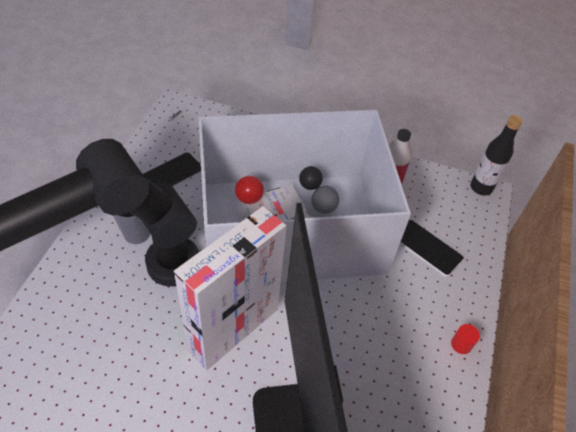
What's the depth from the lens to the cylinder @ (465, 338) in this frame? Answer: 116 centimeters
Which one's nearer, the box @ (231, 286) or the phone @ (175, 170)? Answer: The box
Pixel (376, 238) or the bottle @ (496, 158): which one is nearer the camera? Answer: Pixel (376, 238)
